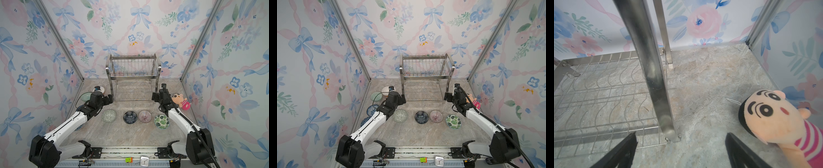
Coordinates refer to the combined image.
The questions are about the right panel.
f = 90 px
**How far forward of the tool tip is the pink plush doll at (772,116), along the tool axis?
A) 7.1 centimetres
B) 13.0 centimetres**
A

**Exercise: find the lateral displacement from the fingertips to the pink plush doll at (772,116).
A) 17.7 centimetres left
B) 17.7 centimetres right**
B

